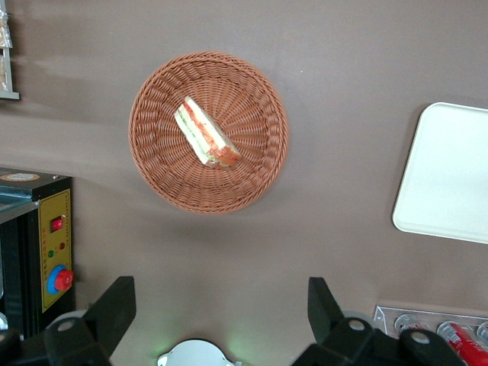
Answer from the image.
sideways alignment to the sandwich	left by 2.0 inches
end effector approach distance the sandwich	13.4 inches
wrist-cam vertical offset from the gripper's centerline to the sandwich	up by 3.4 inches
